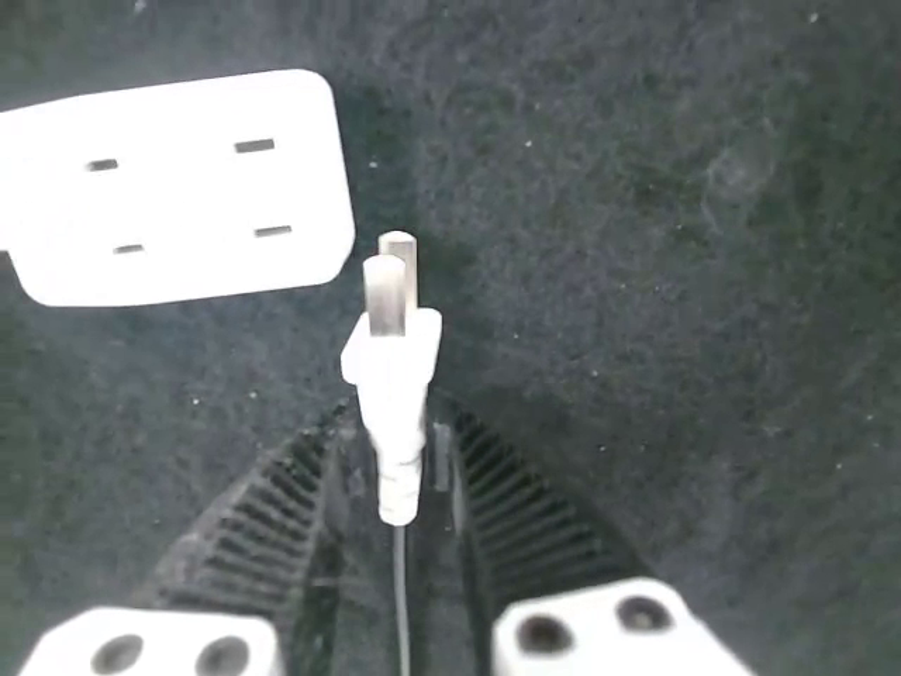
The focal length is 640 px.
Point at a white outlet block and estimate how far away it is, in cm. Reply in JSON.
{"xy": [178, 183], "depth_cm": 9.1}
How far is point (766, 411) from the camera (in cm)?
12.8
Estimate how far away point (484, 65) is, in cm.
10.3
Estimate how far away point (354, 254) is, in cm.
11.4
